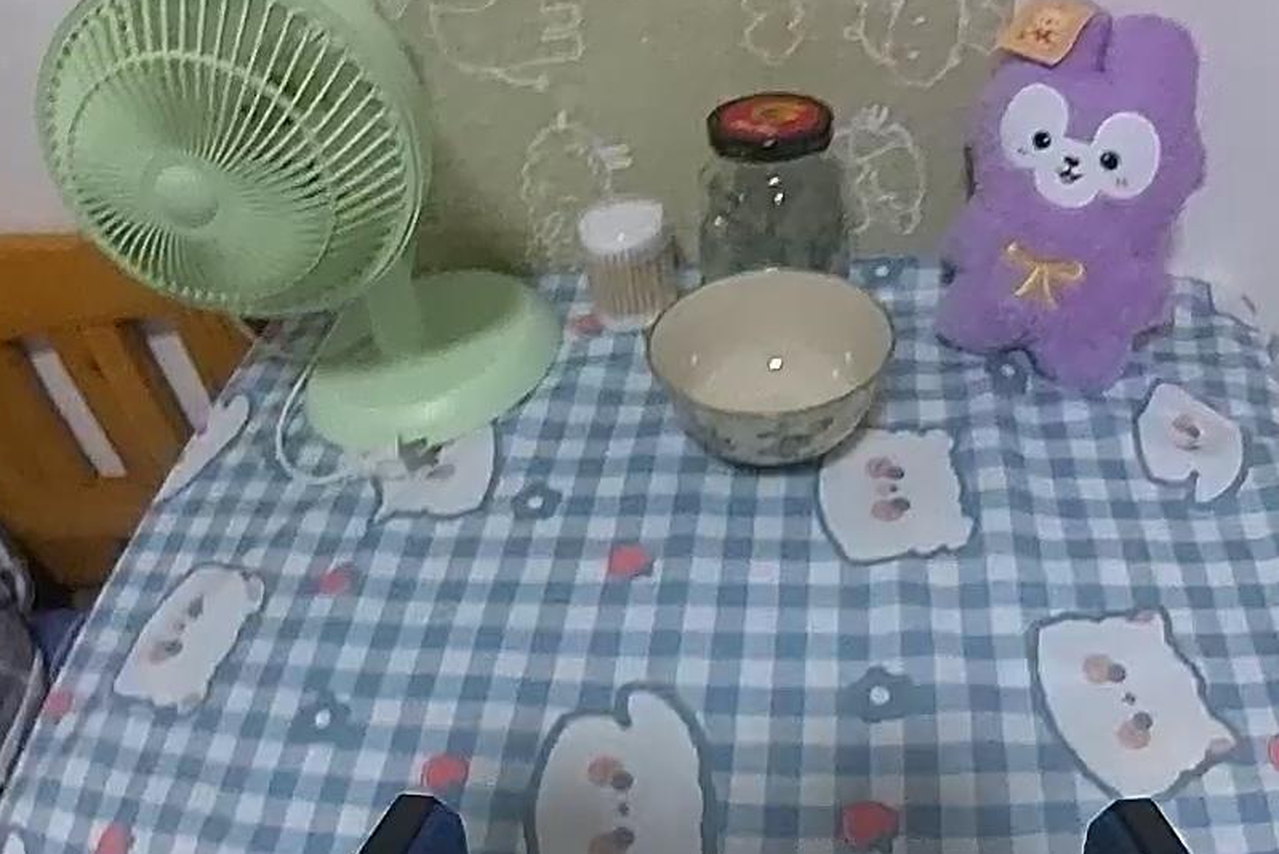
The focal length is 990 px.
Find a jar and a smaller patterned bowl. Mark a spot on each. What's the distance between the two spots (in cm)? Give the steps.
Jar: at (775, 180), depth ≈ 51.8 cm
Smaller patterned bowl: at (765, 361), depth ≈ 53.7 cm
Gap across the image ≈ 10.0 cm
Depth gap = 53.7 - 51.8 = 1.9 cm
Straight-line distance = sqrt(gap across the image^2 + depth gap^2) = sqrt(10.0^2 + 1.9^2) = 10.2 cm
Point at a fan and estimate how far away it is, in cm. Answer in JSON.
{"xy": [232, 108], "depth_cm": 34.7}
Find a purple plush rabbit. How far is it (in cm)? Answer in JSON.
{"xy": [1086, 151], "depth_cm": 48.9}
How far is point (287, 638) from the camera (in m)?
0.468
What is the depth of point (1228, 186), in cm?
58.3
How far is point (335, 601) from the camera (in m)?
0.482
